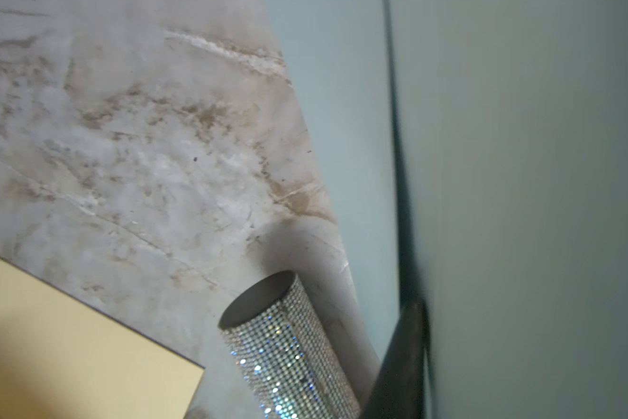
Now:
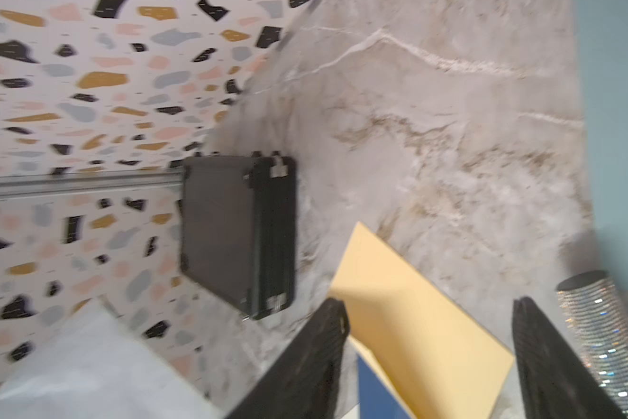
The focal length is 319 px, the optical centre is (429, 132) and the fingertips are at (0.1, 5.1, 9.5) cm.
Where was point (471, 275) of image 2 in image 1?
[130, 282]
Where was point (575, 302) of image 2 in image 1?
[244, 339]
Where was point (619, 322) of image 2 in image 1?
[302, 346]
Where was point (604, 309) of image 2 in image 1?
[282, 337]
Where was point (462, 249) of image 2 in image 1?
[109, 247]
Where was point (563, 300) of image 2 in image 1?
[230, 338]
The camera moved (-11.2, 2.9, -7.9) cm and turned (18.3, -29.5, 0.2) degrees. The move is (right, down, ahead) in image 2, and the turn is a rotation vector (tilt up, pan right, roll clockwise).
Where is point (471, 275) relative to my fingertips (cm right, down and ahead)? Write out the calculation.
Same point in image 1: (130, 282)
Lens distortion: small
With the camera's turn undone = (130, 282) rotated by (-18.3, 29.5, -0.2) degrees = (325, 364)
Shift in x = 325 - 471 = -146 px
Pixels from centre = 325 - 429 = -104 px
Depth = (focal length * move right - pixels from centre * move ahead) / shift = (319 * (-11.2) - (-104) * (-7.9)) / (-146) = (-3572.8 - 821.6) / (-146) = -4394.4 / (-146) = 30.1 cm
Right of the camera ≈ 3.9 cm
Down from the camera ≈ 12.6 cm
From the fingertips = (right, down, depth) - fingertips = (3.9, 12.6, 30.1) - (0.1, 5.1, 9.5) = (3.8, 7.5, 20.6) cm
Would the fingertips close on that exact spot? no
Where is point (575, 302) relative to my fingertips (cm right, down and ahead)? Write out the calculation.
Same point in image 1: (244, 339)
Lens distortion: small
With the camera's turn undone = (244, 339) rotated by (-18.3, 29.5, -0.2) degrees = (404, 471)
Shift in x = 404 - 575 = -171 px
Pixels from centre = 404 - 429 = -25 px
Depth = (focal length * move right - pixels from centre * move ahead) / shift = (319 * (-11.2) - (-25) * (-7.9)) / (-171) = (-3572.8 - 197.5) / (-171) = -3770.3 / (-171) = 22.0 cm
Right of the camera ≈ 10.1 cm
Down from the camera ≈ 11.0 cm
From the fingertips = (right, down, depth) - fingertips = (10.1, 11.0, 22.0) - (0.1, 5.1, 9.5) = (10.0, 5.9, 12.5) cm
Would the fingertips close on that exact spot? no
